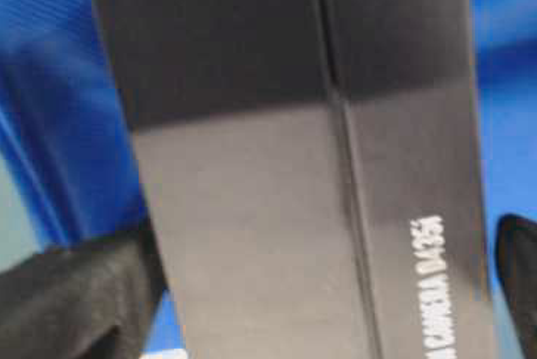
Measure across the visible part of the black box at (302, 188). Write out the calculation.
Real size ≈ 4.9 cm
Endpoints: (147, 200), (480, 175)
Apparent size = √((480 − 147)² + (200 − 175)²) = 334 px
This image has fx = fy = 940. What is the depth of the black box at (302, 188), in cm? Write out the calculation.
Depth = focal length × real size / apparent size = 940 × 4.9 / 334 = 13.8 cm
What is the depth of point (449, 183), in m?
0.140
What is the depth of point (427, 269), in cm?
14.8
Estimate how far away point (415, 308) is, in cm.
15.2
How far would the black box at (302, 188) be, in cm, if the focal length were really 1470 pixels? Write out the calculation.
Depth = focal length × real size / apparent size = 1470 × 4.9 / 334 = 21.6 cm
